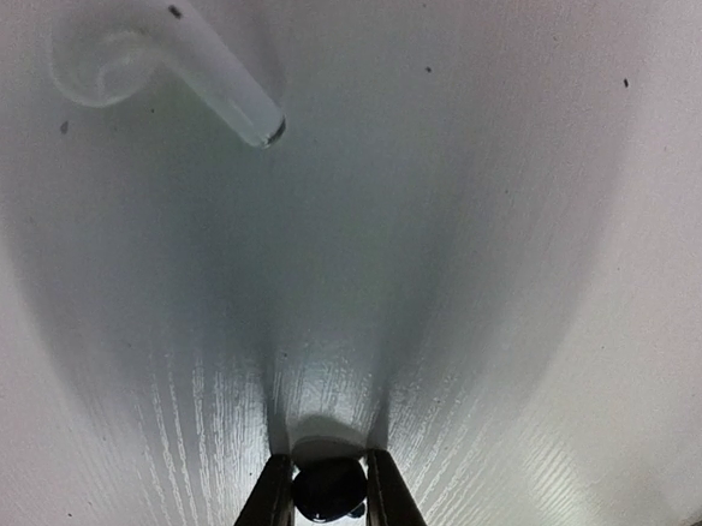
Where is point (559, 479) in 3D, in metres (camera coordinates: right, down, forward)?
(0.072, 0.073, 0.116)

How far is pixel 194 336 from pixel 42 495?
0.395ft

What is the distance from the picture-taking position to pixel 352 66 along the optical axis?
0.049 m

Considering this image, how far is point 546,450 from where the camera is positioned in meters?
0.103

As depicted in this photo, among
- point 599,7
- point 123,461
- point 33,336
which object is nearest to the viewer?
point 599,7

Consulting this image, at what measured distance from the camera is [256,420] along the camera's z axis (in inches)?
3.29

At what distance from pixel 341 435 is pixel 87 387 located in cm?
5.9

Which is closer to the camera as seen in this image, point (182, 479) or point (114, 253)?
point (114, 253)

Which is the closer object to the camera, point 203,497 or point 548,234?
point 548,234

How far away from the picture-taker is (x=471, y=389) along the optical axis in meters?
0.083

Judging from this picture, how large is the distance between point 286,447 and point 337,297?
0.045 m

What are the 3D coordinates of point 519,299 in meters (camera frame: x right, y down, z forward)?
(0.031, 0.007, 0.071)

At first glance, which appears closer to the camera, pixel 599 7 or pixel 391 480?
pixel 599 7

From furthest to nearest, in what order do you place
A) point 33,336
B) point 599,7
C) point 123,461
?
1. point 123,461
2. point 33,336
3. point 599,7

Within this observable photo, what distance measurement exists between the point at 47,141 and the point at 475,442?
0.111 metres

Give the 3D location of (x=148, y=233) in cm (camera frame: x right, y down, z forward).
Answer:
(-3.1, -0.5, 5.9)

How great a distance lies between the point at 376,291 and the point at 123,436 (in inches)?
2.92

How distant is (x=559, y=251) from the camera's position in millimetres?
67

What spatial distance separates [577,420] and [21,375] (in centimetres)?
14.3

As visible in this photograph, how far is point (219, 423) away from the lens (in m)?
0.083

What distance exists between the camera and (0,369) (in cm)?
7.3

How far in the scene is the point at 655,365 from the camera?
0.089 metres

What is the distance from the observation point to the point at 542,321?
75mm
